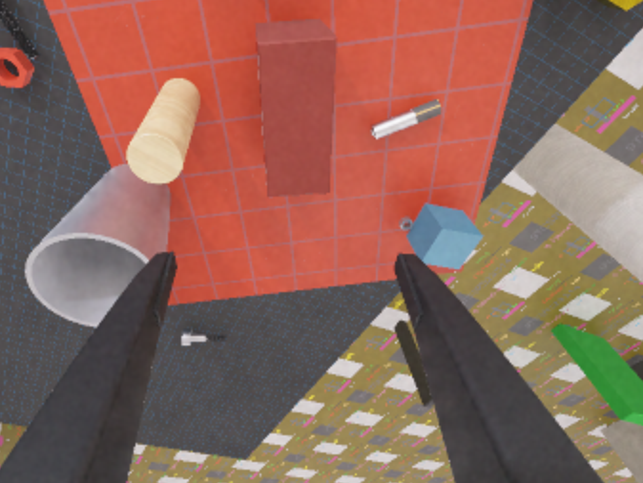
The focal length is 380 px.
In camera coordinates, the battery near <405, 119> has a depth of 26.0 cm.
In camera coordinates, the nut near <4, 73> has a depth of 20.0 cm.
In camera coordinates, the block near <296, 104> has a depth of 19.5 cm.
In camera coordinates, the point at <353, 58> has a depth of 23.9 cm.
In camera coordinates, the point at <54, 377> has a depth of 38.7 cm.
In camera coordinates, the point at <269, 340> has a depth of 40.0 cm.
